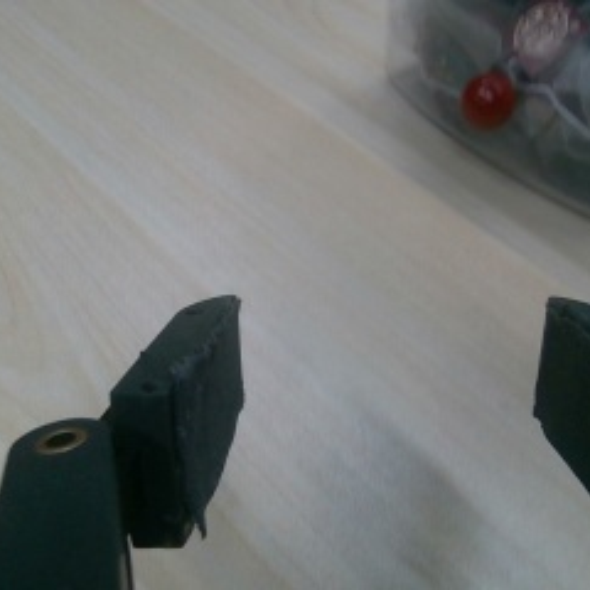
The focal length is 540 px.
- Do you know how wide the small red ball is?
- roughly 1.6 cm
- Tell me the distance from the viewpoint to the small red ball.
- 16.4 cm from the camera.
